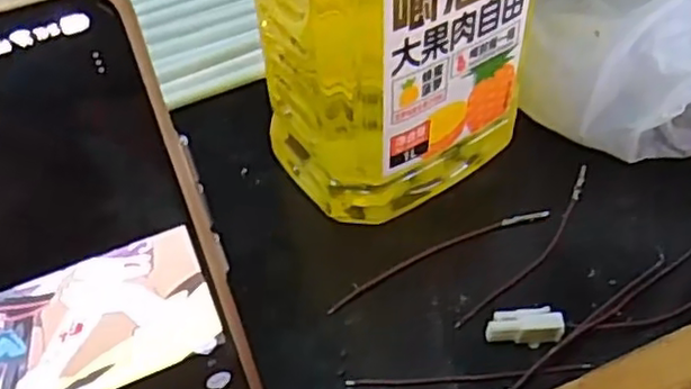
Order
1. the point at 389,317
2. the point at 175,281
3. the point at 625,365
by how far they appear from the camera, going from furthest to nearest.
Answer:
the point at 389,317 → the point at 625,365 → the point at 175,281

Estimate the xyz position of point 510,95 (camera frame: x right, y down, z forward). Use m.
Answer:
(0.063, -0.038, 0.282)

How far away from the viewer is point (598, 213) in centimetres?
29.3

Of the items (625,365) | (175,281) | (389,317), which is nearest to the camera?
(175,281)

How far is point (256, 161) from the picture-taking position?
32.4 cm

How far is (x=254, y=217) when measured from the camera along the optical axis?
11.94 inches

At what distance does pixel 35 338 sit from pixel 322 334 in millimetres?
121

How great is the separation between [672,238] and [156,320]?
7.91 inches

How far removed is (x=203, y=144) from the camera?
0.326m

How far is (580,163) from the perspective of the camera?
0.310 m

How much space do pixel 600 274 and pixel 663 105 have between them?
0.226 ft

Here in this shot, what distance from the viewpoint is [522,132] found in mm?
321

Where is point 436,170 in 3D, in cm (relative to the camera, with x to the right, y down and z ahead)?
(3.6, -1.0, 29.2)

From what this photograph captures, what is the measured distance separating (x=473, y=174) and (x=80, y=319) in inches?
7.29

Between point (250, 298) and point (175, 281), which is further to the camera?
point (250, 298)

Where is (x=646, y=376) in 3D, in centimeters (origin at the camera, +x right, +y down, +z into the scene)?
(9.2, 5.5, 22.5)

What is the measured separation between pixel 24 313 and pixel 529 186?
206 millimetres

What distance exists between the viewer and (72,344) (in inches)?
6.62

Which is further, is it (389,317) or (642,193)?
(642,193)

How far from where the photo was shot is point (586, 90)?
0.282 metres

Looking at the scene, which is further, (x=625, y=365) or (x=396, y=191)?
(x=396, y=191)

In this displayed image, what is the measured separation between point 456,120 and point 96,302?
14.9 centimetres

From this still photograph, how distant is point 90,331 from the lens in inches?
6.62
